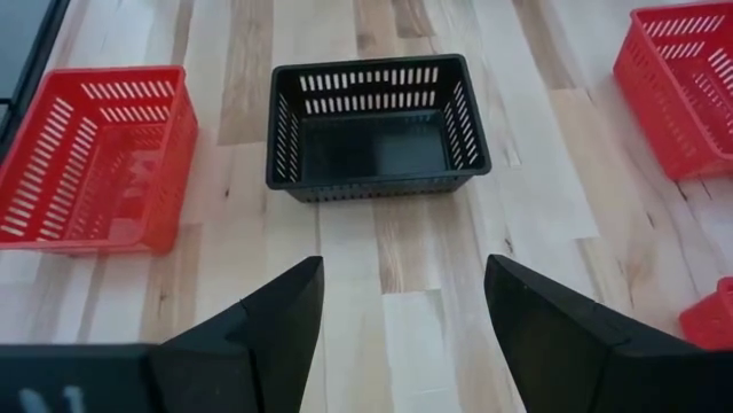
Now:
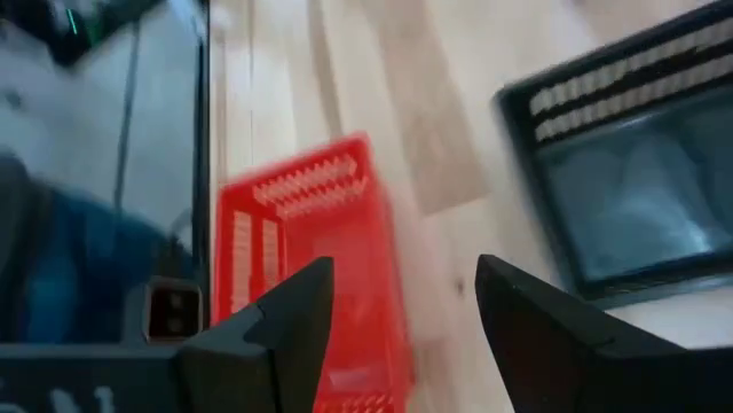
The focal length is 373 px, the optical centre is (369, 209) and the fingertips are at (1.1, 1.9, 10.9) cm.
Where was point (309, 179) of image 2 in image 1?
[134, 91]
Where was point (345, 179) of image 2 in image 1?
[163, 100]
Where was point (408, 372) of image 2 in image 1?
[169, 241]
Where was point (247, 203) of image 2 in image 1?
[72, 93]
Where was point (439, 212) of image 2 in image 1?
[230, 145]
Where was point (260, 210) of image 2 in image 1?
[82, 105]
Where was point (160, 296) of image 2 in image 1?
out of view
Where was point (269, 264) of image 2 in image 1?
[78, 152]
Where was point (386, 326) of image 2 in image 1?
[150, 203]
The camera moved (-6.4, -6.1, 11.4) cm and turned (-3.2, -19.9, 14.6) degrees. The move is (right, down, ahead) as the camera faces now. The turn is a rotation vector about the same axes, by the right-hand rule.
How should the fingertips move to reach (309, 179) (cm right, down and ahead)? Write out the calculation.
Same point in image 1: (134, 91)
Lens distortion: small
Corrected for the turn = (134, 91) rotated by (3.2, 19.9, -14.6) degrees = (264, 127)
Disparity in y = 127 - 179 = -52 px
Pixels from centre = 127 - 209 = -82 px
Depth = (focal length × move down - pixels from centre × move ahead) / disparity = (373 × (-6.1) - (-82) × 11.4) / (-52) = (-2275.3 - (-934.8)) / (-52) = -1340.5 / (-52) = 25.8 cm
Right of the camera = (x - centre x) × depth / focal length = (309 - 369) × 25.8 / 373 = -4.2 cm
Down from the camera = (y - centre y) × depth / focal length = (179 - 209) × 25.8 / 373 = -2.1 cm
From the fingertips = (right, down, depth) - fingertips = (-4.2, -2.1, 25.8) - (1.1, 1.9, 10.9) = (-5.3, -4.0, 14.9) cm
If I closed now, would that point be between the fingertips? no
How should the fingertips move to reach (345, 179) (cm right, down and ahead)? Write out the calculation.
Same point in image 1: (163, 100)
Lens distortion: small
Corrected for the turn = (163, 100) rotated by (3.2, 19.9, -14.6) degrees = (287, 126)
Disparity in x = 287 - 345 = -58 px
Pixels from centre = 287 - 369 = -82 px
Depth = (focal length × move right - pixels from centre × move ahead) / disparity = (373 × (-6.4) - (-82) × 11.4) / (-58) = (-2387.2 - (-934.8)) / (-58) = -1452.4 / (-58) = 25.0 cm
Right of the camera = (x - centre x) × depth / focal length = (345 - 369) × 25.0 / 373 = -1.6 cm
Down from the camera = (y - centre y) × depth / focal length = (179 - 209) × 25.0 / 373 = -2.0 cm
From the fingertips = (right, down, depth) - fingertips = (-1.6, -2.0, 25.0) - (1.1, 1.9, 10.9) = (-2.7, -3.9, 14.1) cm
If I closed now, would that point be between the fingertips? no
